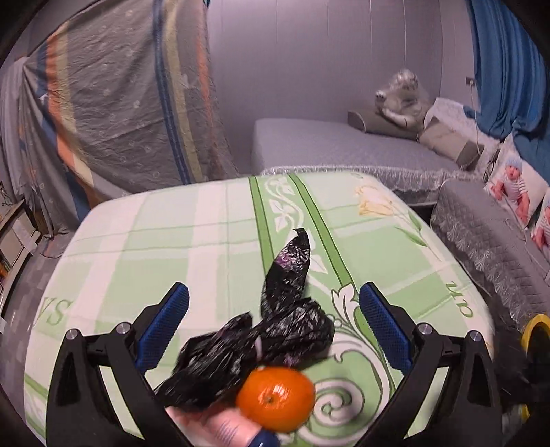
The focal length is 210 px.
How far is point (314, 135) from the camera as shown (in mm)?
1163

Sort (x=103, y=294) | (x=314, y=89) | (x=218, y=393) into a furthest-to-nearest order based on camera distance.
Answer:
(x=314, y=89) → (x=103, y=294) → (x=218, y=393)

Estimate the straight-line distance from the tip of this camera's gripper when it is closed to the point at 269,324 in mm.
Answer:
58

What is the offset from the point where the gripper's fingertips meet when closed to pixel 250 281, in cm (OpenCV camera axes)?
(-2.9, 3.3, 11.0)

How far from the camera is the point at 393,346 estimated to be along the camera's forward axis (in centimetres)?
6.6

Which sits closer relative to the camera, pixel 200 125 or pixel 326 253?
pixel 326 253

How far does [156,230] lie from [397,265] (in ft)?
1.200

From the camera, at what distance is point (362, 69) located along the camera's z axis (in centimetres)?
132.1

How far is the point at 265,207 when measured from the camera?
1.146 feet

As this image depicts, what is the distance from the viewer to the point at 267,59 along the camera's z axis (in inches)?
48.21

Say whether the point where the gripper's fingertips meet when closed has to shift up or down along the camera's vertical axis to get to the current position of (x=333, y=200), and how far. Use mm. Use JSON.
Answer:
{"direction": "up", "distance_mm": 75}

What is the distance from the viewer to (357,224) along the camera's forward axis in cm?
31.0

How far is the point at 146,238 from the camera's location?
29.1 centimetres

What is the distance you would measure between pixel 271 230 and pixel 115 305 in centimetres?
24.5

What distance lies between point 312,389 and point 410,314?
5.53 inches

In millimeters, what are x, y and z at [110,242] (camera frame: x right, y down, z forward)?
(-285, 32, 281)

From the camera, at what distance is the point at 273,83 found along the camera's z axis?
135.1 centimetres

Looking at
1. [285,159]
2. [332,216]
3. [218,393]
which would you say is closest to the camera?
[218,393]

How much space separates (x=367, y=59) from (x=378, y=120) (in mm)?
597

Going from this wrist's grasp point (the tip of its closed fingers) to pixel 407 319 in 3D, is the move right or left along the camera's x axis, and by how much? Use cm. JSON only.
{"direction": "right", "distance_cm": 5.6}

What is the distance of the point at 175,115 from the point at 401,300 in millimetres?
1196

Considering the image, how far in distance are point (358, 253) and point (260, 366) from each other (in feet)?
0.624

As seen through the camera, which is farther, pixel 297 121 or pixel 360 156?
pixel 297 121

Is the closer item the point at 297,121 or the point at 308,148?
the point at 308,148

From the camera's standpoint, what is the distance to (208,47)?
32.86 inches

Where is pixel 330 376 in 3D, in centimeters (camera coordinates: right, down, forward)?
(5.0, 14.0, 15.2)

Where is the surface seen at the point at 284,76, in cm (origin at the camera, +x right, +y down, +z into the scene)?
(6.5, -111.4, 132.8)
